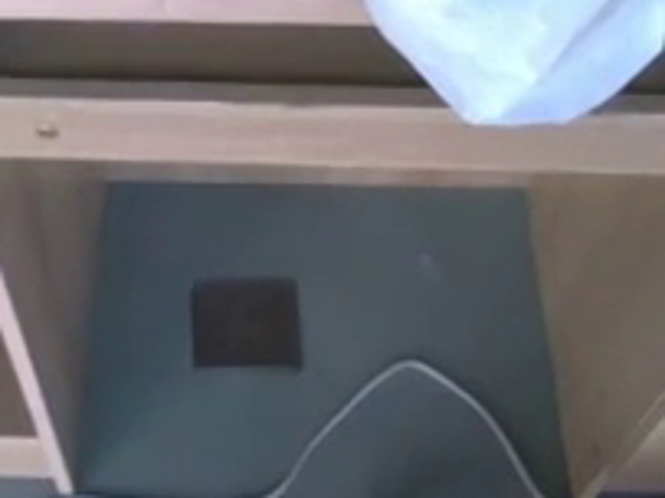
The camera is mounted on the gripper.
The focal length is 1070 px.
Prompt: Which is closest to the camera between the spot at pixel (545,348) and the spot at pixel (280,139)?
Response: The spot at pixel (280,139)

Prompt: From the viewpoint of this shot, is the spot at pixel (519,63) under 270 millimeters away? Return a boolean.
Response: False

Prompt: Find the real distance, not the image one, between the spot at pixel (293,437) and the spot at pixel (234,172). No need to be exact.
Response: 331 millimeters

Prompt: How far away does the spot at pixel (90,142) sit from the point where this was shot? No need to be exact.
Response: 564 millimeters

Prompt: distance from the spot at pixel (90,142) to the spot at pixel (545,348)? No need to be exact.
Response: 715 millimeters

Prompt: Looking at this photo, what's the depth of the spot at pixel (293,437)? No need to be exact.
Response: 1085 millimeters

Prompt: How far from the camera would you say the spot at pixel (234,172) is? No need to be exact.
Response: 1252 millimeters

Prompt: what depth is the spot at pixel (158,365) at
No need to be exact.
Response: 1114 millimeters

